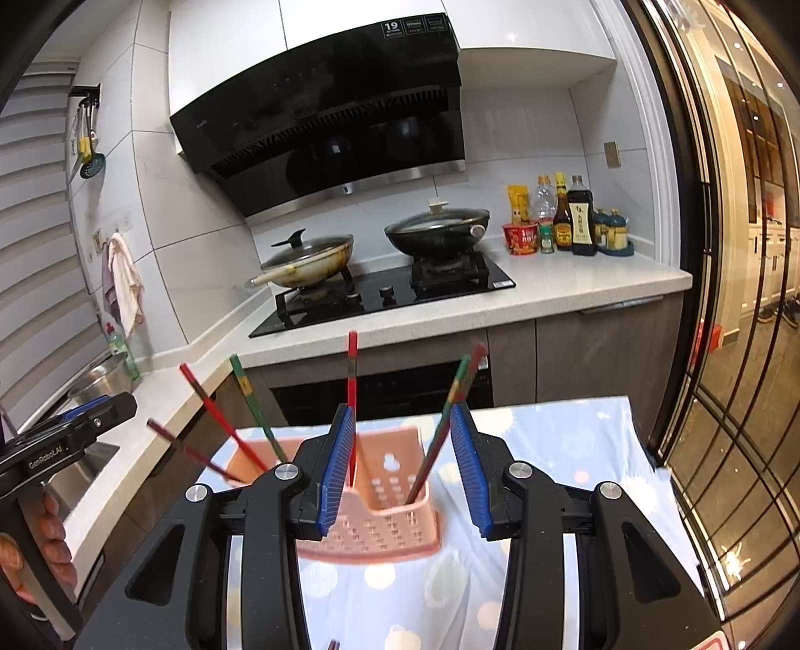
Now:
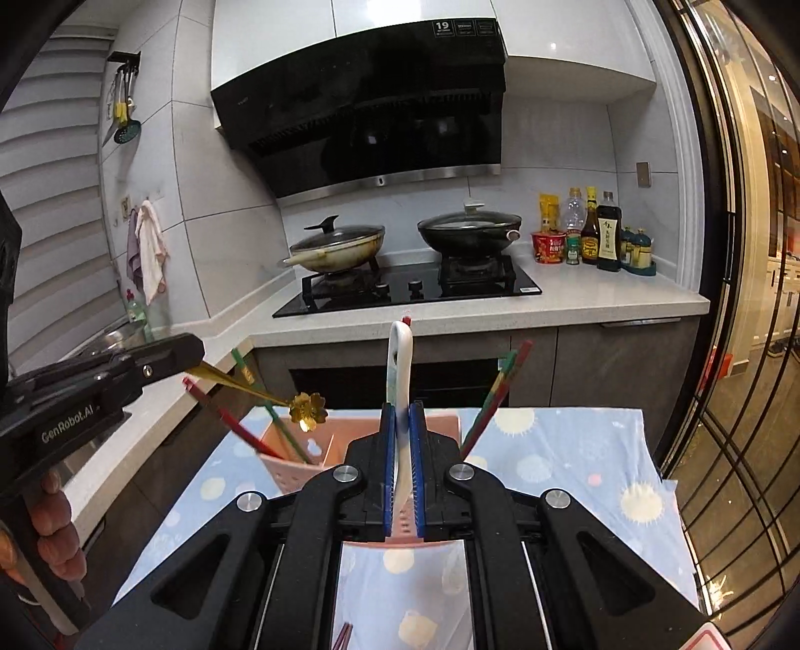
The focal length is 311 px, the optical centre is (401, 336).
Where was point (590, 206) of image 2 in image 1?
[560, 192]
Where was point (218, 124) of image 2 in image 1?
[179, 149]
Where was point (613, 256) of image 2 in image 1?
[588, 240]
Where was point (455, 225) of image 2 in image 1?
[422, 226]
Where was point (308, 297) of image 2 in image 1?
[283, 314]
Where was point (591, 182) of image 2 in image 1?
[559, 168]
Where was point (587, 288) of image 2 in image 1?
[563, 276]
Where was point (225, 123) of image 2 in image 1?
[187, 148]
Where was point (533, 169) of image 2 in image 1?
[499, 161]
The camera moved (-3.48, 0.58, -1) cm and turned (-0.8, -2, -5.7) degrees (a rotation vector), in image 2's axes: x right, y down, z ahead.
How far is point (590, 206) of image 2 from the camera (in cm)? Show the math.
Match in image 1: (560, 192)
Lens distortion: too large to triangulate
Estimated depth ~ 86.3 cm
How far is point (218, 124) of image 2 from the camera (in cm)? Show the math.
Match in image 1: (179, 149)
Lens distortion: too large to triangulate
Estimated depth ~ 71.7 cm
